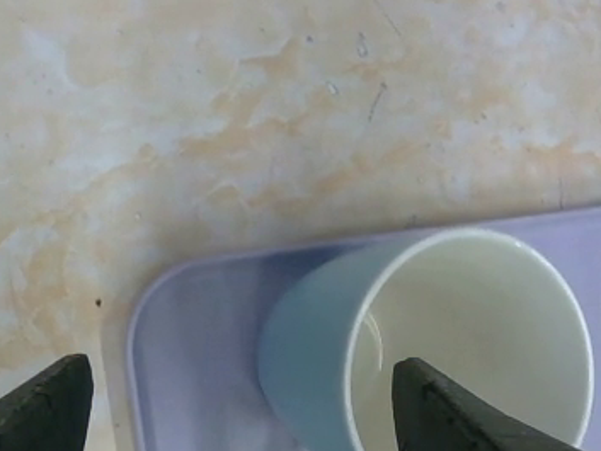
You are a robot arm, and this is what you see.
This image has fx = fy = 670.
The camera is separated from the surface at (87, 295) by 9.7 inches.
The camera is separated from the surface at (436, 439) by 4.6 inches.
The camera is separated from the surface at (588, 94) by 13.8 inches.
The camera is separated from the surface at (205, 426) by 10.0 inches.
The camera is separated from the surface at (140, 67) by 10.5 inches.
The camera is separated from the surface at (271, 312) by 10.2 inches.
